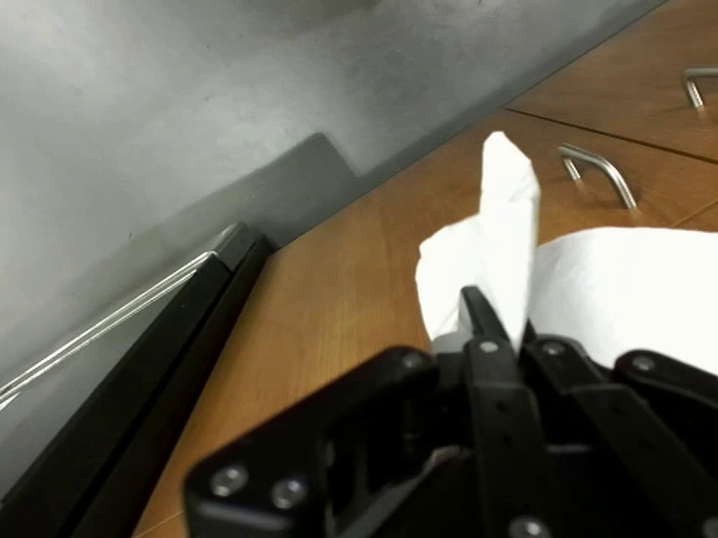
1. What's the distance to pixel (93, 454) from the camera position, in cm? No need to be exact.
The depth is 41 cm.
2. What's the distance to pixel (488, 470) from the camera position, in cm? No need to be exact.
The depth is 8 cm.
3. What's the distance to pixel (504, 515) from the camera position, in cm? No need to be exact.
The depth is 7 cm.
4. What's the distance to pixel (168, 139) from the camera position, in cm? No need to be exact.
The depth is 98 cm.
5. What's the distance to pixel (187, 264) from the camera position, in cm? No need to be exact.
The depth is 85 cm.
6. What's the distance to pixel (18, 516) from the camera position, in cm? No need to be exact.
The depth is 34 cm.
